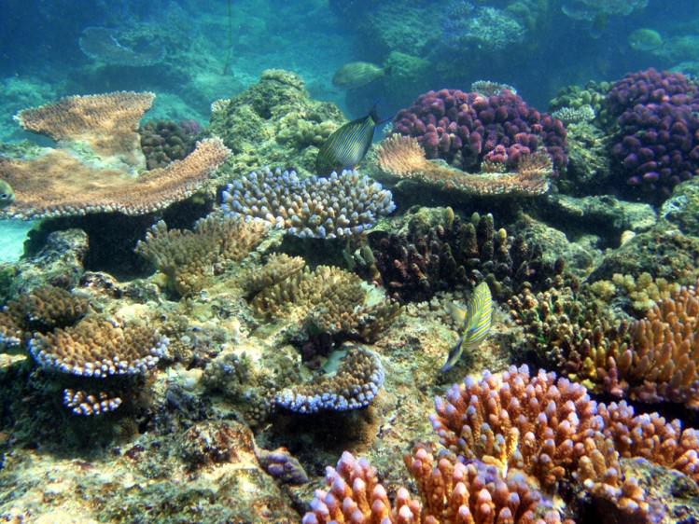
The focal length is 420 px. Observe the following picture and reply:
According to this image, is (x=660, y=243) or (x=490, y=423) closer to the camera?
(x=490, y=423)

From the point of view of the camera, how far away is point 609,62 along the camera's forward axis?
20.7 meters

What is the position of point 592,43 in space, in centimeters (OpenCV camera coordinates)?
(1170, -1055, 2010)

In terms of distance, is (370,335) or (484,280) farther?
(484,280)

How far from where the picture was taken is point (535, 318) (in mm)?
3567

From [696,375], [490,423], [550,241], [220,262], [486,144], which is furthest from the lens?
[486,144]

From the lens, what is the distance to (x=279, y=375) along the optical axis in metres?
3.03

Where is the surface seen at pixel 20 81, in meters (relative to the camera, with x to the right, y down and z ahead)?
(-15.23, -8.37, 19.34)

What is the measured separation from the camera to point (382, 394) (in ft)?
10.3

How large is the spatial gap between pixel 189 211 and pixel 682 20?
3399 cm

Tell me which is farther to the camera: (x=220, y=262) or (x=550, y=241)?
(x=550, y=241)

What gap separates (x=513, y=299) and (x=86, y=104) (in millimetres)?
7014

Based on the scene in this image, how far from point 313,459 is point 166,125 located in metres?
6.72

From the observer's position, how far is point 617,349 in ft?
10.5

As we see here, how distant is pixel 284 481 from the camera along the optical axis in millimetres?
2518

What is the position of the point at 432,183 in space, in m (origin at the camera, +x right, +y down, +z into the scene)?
(1.10, -1.05, 5.54)

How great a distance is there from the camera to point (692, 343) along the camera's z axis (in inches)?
124

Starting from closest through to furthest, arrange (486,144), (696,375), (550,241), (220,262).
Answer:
(696,375), (220,262), (550,241), (486,144)

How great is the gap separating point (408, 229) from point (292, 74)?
558 centimetres

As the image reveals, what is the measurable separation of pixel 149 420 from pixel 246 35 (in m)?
30.5

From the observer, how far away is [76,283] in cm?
417

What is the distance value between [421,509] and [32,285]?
4.25 m

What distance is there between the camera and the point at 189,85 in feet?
64.7
